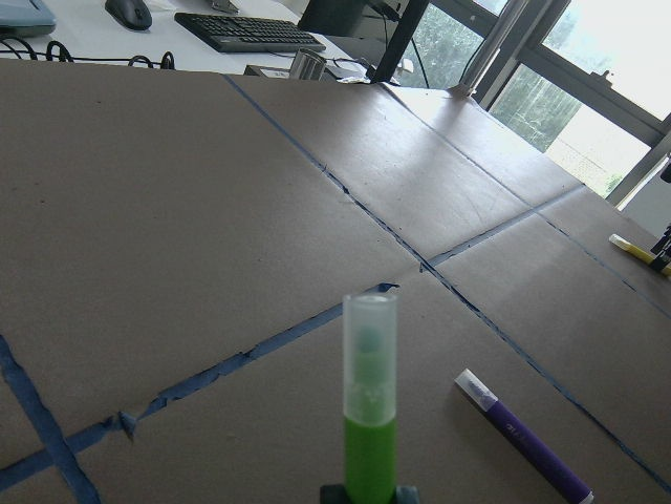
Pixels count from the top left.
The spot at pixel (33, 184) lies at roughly 37 centimetres from the camera.
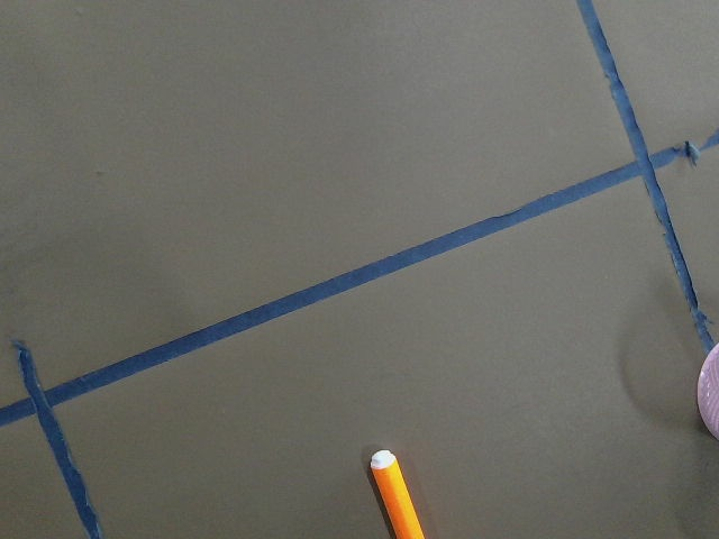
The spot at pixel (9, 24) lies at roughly 30 centimetres from the camera.
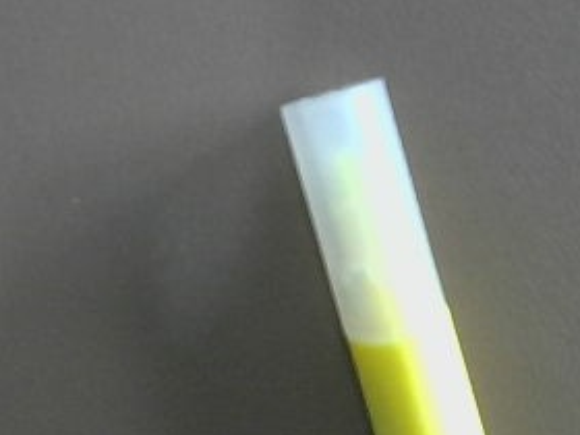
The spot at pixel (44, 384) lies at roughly 15 centimetres from the camera.
